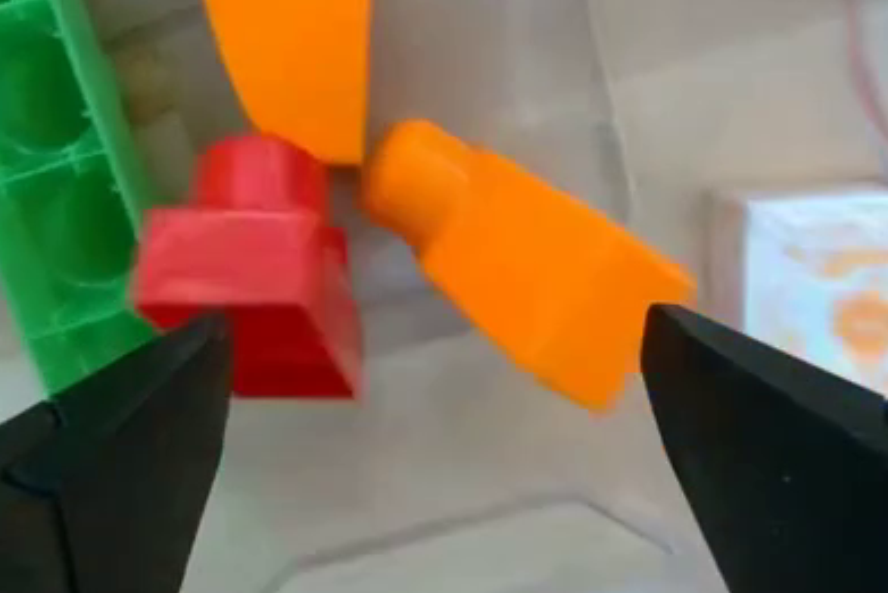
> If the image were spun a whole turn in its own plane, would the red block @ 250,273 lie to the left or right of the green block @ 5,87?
right
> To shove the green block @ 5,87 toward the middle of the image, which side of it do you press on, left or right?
left
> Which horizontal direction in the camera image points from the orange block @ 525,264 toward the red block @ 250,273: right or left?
left
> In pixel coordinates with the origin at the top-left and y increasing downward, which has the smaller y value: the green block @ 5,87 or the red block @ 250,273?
the green block
